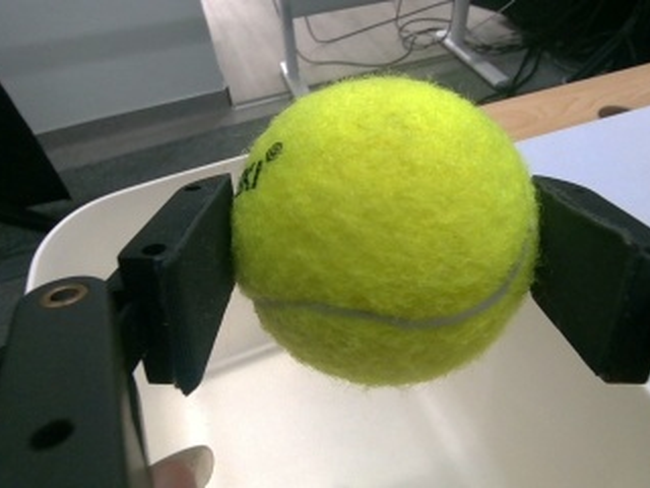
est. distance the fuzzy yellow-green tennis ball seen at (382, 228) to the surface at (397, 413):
22.3 cm
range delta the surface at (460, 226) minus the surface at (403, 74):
-181.5 cm
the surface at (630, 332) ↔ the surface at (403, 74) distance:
199.2 cm
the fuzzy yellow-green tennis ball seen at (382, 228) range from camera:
8.3 cm
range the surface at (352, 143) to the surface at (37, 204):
153.0 cm
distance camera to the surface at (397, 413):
27.4 cm
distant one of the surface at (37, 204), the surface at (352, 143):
The surface at (37, 204)
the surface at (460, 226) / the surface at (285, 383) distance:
23.9 cm
